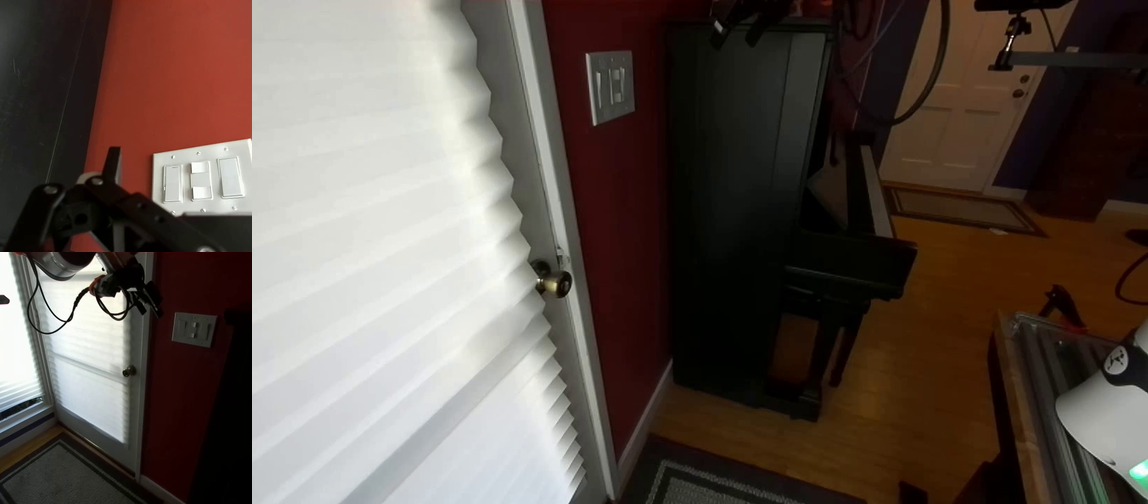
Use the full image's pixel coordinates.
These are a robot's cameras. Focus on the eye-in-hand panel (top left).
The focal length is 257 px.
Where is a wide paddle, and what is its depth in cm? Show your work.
Location: (230, 178)
Edge pixels: (228, 158), (233, 196)
Size in pixels = sqrt((233 - 228)^2 + (196 - 158)^2) = 38 px
Actual size: about 6.0 cm
Depth = focal length * actual size / size in pixels = 257 * 6.0 / 38 = 40.6 cm
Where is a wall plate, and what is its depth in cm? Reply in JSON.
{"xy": [213, 152], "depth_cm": 42.1}
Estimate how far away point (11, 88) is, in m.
0.36
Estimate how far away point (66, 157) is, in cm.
44.1
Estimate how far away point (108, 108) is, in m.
0.56
